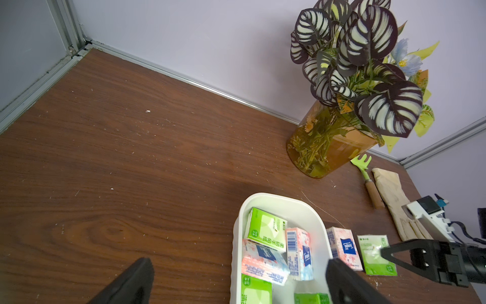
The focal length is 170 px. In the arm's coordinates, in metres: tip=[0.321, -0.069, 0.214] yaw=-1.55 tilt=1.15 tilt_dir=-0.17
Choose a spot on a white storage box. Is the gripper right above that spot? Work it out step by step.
White storage box: at (276, 197)
Spot straight below the gripper: (188, 286)
Offset right in the picture ~ 0.119 m
Offset up in the picture ~ 0.121 m
Picture right, in the arm's axes = (cos(yaw), sin(yaw)) = (cos(-1.55), sin(-1.55)) = (0.021, -1.000)
Picture up, in the arm's axes = (-sin(yaw), cos(yaw)) = (1.000, 0.021)
Move = offset right * picture right + offset up * picture up = 0.119 * (0.021, -1.000) + 0.121 * (1.000, 0.021) = (0.123, -0.116) m
Goal = tip + move = (0.321, -0.069) + (0.123, -0.116) = (0.444, -0.185) m
Length of the move = sqrt(0.123**2 + (-0.116)**2) = 0.169 m
Lined up (within 0.02 m)? 0.169 >= 0.02, so no
